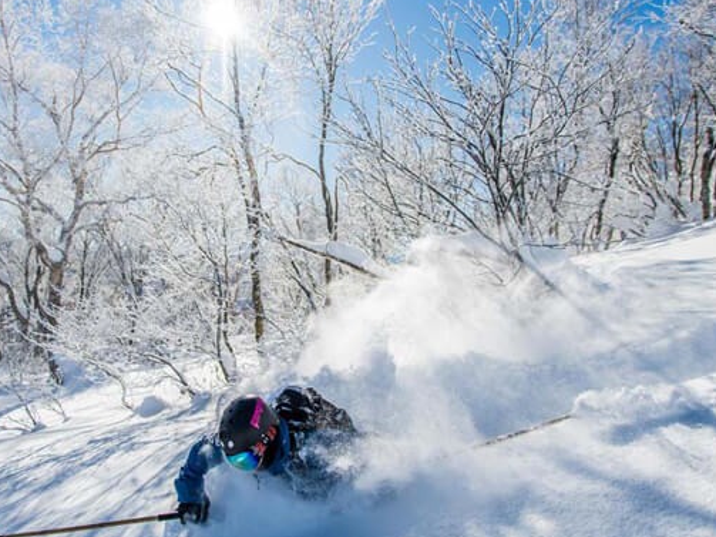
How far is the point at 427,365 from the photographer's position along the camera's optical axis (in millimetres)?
4108

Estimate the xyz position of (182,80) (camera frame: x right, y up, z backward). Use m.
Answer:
(-3.43, 3.58, -9.55)

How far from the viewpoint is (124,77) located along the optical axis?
12.5 m

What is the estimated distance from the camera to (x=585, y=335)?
167 inches

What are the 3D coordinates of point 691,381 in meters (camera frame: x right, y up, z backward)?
(1.66, -0.57, -3.03)

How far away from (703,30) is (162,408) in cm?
1338

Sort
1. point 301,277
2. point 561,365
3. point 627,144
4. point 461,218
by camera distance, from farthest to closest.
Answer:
point 627,144, point 301,277, point 461,218, point 561,365

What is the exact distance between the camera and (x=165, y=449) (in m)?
4.42

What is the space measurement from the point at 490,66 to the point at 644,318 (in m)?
2.63

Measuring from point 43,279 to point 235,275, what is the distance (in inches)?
693

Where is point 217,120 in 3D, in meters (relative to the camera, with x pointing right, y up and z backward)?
(-2.59, 2.63, -8.99)

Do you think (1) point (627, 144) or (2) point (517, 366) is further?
(1) point (627, 144)

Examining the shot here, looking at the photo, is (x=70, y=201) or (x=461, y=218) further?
(x=70, y=201)

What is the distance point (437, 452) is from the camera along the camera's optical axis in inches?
118

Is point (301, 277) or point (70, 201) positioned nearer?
point (301, 277)

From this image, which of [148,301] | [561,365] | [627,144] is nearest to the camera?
[561,365]

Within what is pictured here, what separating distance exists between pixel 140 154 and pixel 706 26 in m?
13.6

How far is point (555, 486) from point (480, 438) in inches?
34.3

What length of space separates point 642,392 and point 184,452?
3114 mm

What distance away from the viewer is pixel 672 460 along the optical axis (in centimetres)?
236

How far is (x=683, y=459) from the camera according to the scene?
2.35 metres

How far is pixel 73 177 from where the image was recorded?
12672 millimetres

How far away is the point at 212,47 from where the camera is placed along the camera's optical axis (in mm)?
9115
